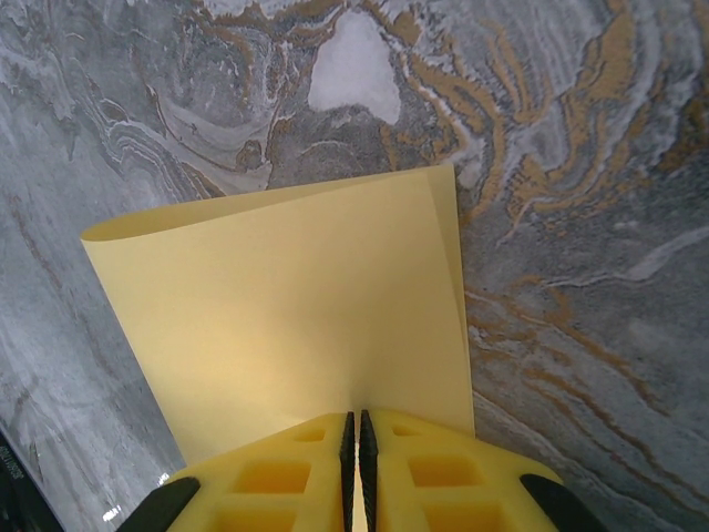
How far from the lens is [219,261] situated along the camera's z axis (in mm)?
106

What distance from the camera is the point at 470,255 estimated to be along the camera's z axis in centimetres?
7.2

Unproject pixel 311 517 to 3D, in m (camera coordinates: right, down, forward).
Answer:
(-0.006, 0.032, 0.055)

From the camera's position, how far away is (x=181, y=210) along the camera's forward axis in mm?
112

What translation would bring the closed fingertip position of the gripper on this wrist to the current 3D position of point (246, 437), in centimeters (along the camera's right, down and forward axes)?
(-3.2, 1.2, 2.7)

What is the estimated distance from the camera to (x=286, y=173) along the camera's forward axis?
9.4 cm

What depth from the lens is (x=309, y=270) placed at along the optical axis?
0.091 m

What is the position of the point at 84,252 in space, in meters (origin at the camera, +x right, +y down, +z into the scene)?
(-0.109, -0.006, 0.172)

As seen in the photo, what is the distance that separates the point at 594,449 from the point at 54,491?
356 mm

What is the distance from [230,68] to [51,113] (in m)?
0.110

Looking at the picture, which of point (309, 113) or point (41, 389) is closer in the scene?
point (309, 113)

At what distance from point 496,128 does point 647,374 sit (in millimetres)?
41

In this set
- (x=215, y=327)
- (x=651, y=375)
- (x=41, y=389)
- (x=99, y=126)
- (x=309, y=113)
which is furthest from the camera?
(x=41, y=389)

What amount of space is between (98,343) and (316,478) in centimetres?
15.9

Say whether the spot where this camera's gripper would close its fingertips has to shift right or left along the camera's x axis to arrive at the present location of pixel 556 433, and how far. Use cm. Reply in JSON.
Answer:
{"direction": "right", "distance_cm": 3.1}

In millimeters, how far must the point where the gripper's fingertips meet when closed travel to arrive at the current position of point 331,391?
10

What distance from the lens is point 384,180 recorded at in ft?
0.253

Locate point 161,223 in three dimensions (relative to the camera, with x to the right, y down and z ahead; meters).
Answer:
(-0.053, -0.012, 0.117)

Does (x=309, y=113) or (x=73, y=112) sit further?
(x=73, y=112)

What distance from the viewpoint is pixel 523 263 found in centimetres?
6.7

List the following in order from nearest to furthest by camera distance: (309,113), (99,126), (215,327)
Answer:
(309,113) < (215,327) < (99,126)

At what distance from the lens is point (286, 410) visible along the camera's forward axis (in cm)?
10.8

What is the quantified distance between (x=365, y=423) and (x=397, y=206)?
0.042 m

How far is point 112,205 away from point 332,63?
4.17 inches

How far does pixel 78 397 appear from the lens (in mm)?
216

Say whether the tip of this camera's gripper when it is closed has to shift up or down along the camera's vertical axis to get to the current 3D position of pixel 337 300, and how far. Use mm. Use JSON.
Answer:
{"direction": "up", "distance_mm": 28}

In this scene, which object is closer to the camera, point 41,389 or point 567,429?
point 567,429
